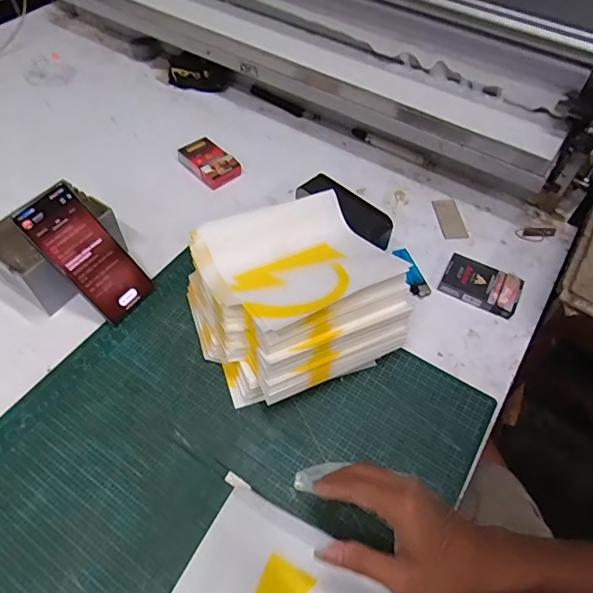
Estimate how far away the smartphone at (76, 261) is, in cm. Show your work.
Edge pixels: (21, 206), (127, 316)
Physical size parallel to the image plane ~ 18.3 cm
Size in pixels = sqrt((127 - 21)**2 + (316 - 206)**2) = 153 px
Focal length ~ 460 px
Distance = focal length * physical size / size in pixels = 460 * 18.3 / 153 = 55.0 cm
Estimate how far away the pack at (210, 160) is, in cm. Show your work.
Edge pixels: (187, 144), (230, 181)
Physical size parallel to the image plane ~ 9.2 cm
Size in pixels = sqrt((230 - 187)**2 + (181 - 144)**2) = 57 px
Distance = focal length * physical size / size in pixels = 460 * 9.2 / 57 = 74.2 cm
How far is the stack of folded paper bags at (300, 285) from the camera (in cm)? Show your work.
Edge pixels: (194, 323), (409, 264)
Physical size parallel to the image plane ~ 26.1 cm
Size in pixels = sqrt((409 - 194)**2 + (323 - 264)**2) = 223 px
Distance = focal length * physical size / size in pixels = 460 * 26.1 / 223 = 53.8 cm
